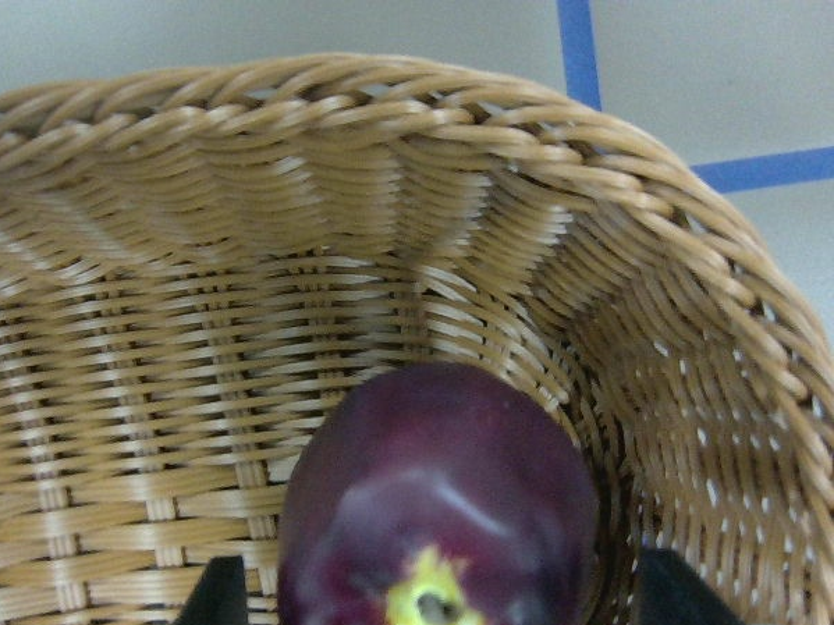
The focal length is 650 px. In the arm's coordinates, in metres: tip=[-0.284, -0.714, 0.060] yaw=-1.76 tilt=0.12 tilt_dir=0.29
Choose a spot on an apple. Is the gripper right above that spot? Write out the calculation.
Apple: pixel (439, 515)
Spot straight below the gripper: (439, 567)
Offset right in the image ≈ 0.000 m
Offset up in the image ≈ 0.018 m
Image right, in the arm's axes = (cos(yaw), sin(yaw)) = (cos(-1.76), sin(-1.76)) = (-0.188, -0.982)
Image up, in the arm's axes = (-sin(yaw), cos(yaw)) = (0.982, -0.188)
Move = offset right × image right + offset up × image up = 0.000 × (-0.188, -0.982) + 0.018 × (0.982, -0.188) = (0.018, -0.003) m
New position = tip + move = (-0.284, -0.714) + (0.018, -0.003) = (-0.266, -0.717) m
Distance to move = √(0.018² + (-0.003)²) = 0.018 m
Lined up (within 0.02 m)? 0.018 < 0.02, so yes
